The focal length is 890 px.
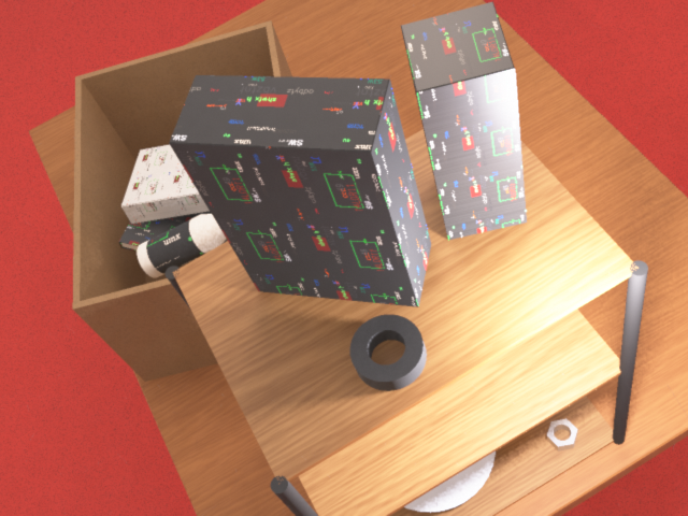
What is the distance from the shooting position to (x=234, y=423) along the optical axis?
3.940 ft

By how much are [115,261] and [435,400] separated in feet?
1.768

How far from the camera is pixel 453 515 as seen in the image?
1069 millimetres

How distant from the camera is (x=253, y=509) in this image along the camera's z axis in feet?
3.716

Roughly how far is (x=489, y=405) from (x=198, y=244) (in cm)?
42.0

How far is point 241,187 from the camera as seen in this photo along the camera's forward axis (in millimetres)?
661

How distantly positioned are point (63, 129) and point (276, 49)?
0.517 m

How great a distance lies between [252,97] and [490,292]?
0.269 m

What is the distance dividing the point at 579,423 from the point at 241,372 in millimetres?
508

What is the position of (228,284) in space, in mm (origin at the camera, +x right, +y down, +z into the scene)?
(-107, 24, 823)

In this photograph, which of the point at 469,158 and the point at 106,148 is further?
the point at 106,148

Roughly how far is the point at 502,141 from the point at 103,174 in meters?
0.763

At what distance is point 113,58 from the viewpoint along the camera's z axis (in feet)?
8.615

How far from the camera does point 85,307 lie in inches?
42.70

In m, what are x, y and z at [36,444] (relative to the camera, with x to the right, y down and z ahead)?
(-0.693, 0.420, 2.001)

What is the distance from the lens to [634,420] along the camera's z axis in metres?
1.087

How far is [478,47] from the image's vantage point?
0.641m

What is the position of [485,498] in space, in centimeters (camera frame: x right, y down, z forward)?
(17.0, 28.9, 107.1)

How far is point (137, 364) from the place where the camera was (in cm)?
122.1
